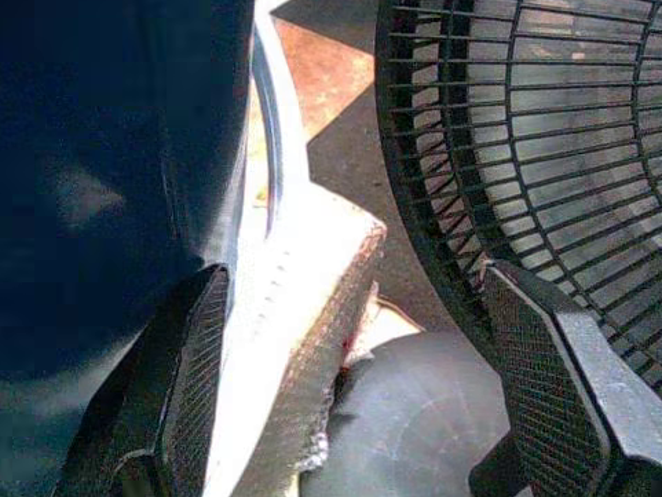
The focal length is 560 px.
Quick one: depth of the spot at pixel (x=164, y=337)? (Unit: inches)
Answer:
3.4 in
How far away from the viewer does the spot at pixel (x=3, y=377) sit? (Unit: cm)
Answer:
9.1 cm
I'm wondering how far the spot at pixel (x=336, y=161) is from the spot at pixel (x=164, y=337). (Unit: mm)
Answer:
707 mm
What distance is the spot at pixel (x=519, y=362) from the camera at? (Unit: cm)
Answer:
10.0 cm
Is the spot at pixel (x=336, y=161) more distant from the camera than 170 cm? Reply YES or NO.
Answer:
NO
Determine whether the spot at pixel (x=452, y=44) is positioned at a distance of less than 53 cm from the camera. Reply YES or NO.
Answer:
YES
